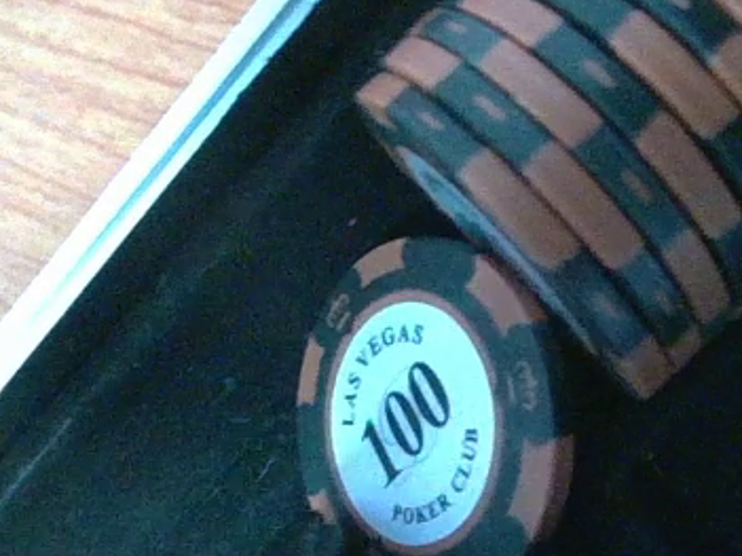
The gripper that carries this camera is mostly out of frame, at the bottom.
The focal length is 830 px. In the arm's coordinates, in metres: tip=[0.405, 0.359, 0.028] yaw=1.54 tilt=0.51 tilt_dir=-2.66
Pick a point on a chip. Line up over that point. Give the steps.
Chip: at (436, 449)
Going straight down, the gripper lands at: (431, 552)
Offset right in the picture ≈ 0.005 m
Offset up in the picture ≈ 0.015 m
Picture right, in the arm's axes = (cos(yaw), sin(yaw)) = (cos(1.54), sin(1.54)) = (0.031, 1.000)
Picture up, in the arm's axes = (-sin(yaw), cos(yaw)) = (-1.000, 0.031)
Move = offset right × picture right + offset up × picture up = 0.005 × (0.031, 1.000) + 0.015 × (-1.000, 0.031) = (-0.015, 0.005) m
New position = tip + move = (0.405, 0.359) + (-0.015, 0.005) = (0.390, 0.364) m
Length of the move = √((-0.015)² + 0.005²) = 0.016 m
Lined up already (within 0.02 m)? 0.016 < 0.02, so yes
